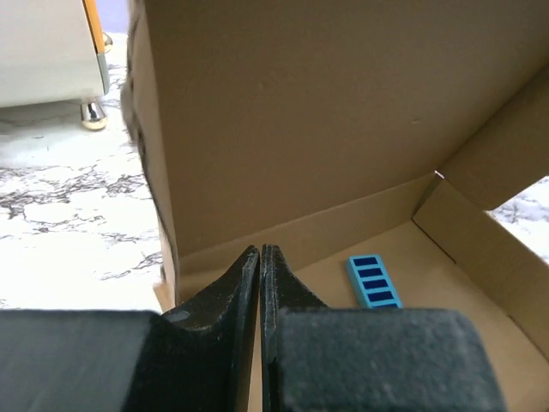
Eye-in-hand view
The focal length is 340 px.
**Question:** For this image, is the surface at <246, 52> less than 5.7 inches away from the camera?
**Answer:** Yes

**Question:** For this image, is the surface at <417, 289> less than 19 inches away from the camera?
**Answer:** Yes

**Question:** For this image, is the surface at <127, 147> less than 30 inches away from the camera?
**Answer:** Yes

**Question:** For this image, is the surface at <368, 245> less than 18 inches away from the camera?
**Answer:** Yes

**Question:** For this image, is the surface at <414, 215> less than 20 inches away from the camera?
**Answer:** Yes

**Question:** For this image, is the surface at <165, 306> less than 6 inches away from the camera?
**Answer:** No

